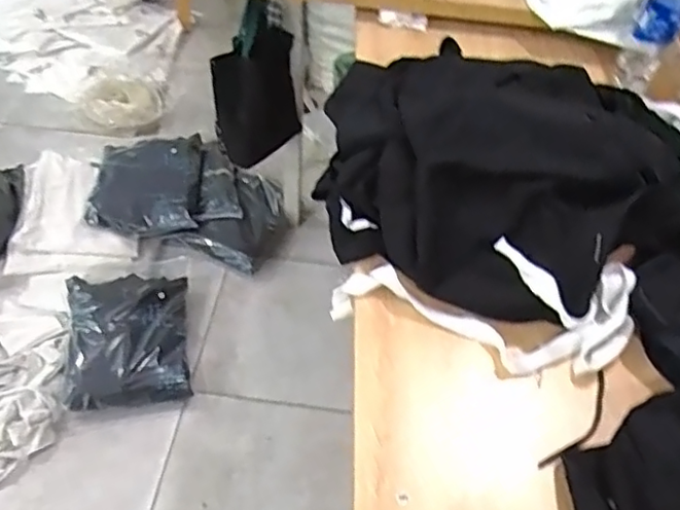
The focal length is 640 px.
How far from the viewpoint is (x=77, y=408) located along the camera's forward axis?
4.192ft

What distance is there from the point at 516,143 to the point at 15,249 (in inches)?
49.92

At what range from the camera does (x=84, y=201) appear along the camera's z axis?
1545 millimetres

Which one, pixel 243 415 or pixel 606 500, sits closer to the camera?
pixel 606 500

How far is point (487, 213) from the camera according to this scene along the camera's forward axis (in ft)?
2.014

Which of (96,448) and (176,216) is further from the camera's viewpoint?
(176,216)

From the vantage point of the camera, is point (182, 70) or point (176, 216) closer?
point (176, 216)

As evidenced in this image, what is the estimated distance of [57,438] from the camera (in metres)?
1.262

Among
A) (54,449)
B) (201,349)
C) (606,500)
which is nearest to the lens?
(606,500)

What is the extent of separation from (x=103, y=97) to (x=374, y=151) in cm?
145.2

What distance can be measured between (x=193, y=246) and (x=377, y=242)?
97.7 centimetres

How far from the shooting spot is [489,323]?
1.992 ft

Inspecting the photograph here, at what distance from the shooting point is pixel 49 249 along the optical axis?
1480mm

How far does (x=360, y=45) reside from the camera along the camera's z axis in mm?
995

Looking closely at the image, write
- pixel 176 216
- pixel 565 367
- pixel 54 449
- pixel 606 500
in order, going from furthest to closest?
pixel 176 216
pixel 54 449
pixel 565 367
pixel 606 500

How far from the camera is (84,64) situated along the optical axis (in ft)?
6.543

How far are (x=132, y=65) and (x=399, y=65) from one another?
1323 millimetres

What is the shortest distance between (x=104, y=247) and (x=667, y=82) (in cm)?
121.5

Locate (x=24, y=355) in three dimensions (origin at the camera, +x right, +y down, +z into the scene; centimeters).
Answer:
(-66.3, 21.1, 133.8)

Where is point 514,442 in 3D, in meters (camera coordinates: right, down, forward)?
(0.149, 0.160, 0.543)

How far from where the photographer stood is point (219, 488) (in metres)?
1.223

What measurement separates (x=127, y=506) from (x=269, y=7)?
3.270 ft

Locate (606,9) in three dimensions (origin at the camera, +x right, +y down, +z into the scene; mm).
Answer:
(387, -356, 924)
